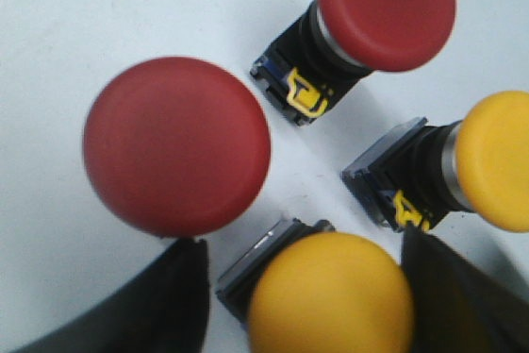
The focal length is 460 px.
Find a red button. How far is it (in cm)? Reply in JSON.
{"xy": [176, 139], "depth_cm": 9.6}
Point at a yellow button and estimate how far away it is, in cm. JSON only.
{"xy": [330, 318], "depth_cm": 10.2}
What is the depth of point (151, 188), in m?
0.094
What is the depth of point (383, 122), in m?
0.198
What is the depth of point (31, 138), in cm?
15.5
